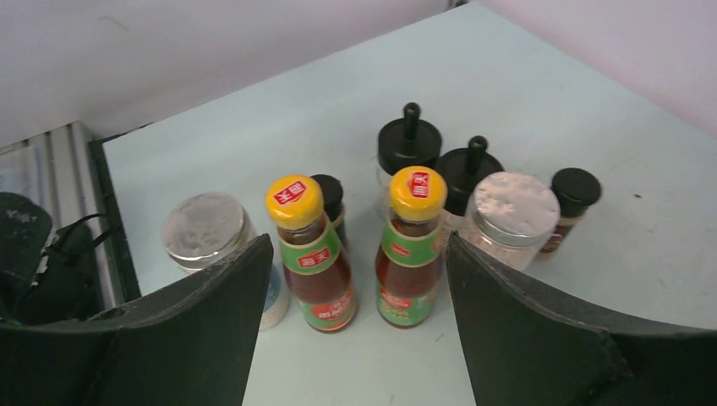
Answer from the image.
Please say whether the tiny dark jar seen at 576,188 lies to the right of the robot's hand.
yes
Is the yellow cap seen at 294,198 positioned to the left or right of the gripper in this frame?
left
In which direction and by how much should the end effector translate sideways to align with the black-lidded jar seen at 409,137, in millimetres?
right 46 millimetres
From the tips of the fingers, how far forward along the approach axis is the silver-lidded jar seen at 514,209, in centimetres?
approximately 7.0 centimetres
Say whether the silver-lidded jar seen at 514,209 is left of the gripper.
no
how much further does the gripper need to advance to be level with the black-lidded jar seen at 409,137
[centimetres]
approximately 17.7 centimetres
